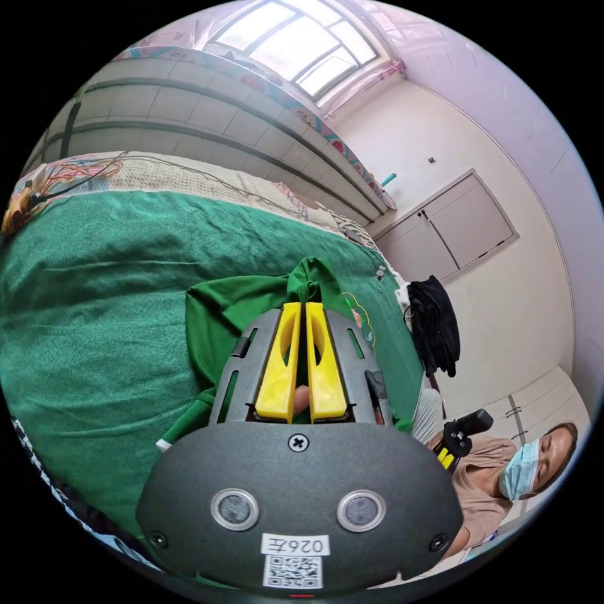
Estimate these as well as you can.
**Pixel (183, 248) — depth?**
0.8 feet.

**Depth estimate for pixel (370, 195), please.**
5.9 feet.

**Could you check which is nearer to the camera, pixel (170, 238) or pixel (371, 199)?**
Pixel (170, 238).

**Estimate, in the real 3D scene, the distance from pixel (183, 248) to pixel (371, 199).**
7.6 feet.

**Could you estimate how far pixel (218, 161) is from the camera?**
2.6 feet.

**For this image, is the camera closer to pixel (388, 176) or not, when compared with pixel (369, 191)? Yes or no?**
No.

**So how far is pixel (218, 161) from pixel (388, 176)?**
7.7 feet.

**Pixel (370, 195) is how far from pixel (369, 191)?**
0.3 feet.

